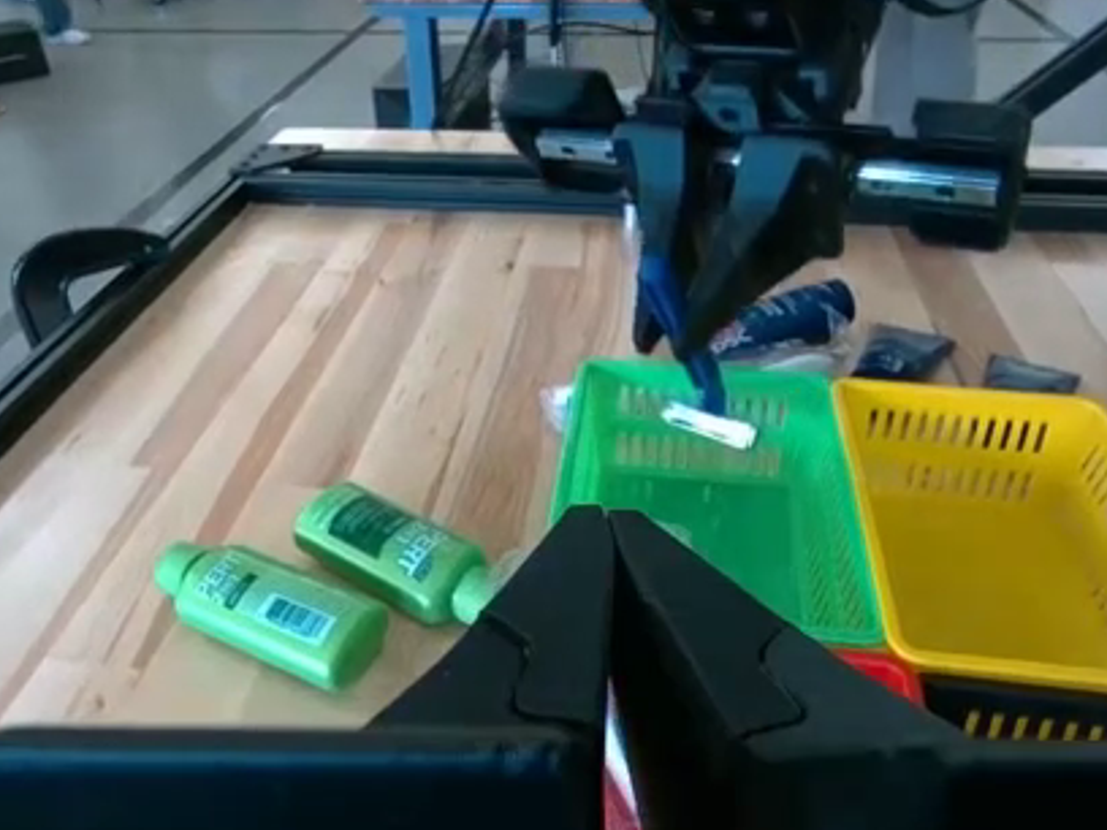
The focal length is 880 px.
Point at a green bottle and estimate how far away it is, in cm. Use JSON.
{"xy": [297, 622], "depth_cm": 32.7}
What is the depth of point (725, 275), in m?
0.288
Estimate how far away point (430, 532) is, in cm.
36.3
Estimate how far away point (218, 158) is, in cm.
329.6
